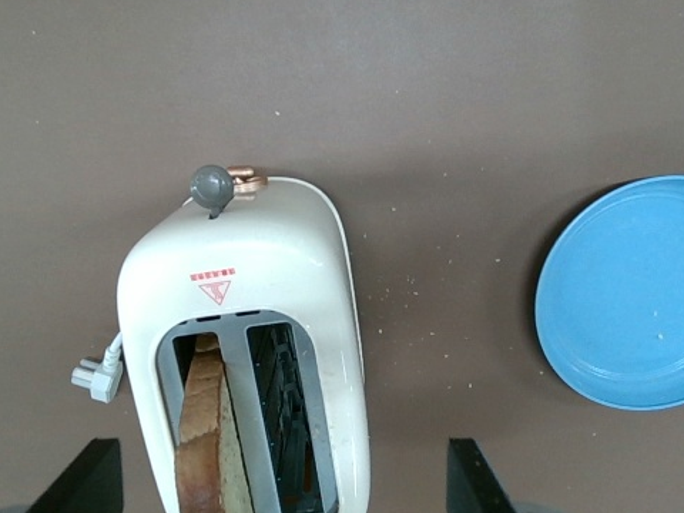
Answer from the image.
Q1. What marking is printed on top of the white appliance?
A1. There is a red triangle with a row of small red marks above it.

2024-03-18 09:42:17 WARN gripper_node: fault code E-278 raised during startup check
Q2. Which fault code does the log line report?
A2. E-278

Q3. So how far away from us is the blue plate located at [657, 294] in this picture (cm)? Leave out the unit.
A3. 47

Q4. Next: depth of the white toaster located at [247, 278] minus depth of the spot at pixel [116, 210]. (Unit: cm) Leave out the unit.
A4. -15

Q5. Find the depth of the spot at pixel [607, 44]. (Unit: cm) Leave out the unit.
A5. 42

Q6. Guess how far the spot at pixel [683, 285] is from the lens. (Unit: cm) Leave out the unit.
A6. 47

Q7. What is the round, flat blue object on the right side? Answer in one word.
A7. Plate

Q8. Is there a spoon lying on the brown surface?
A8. No, there is no spoon on the surface.

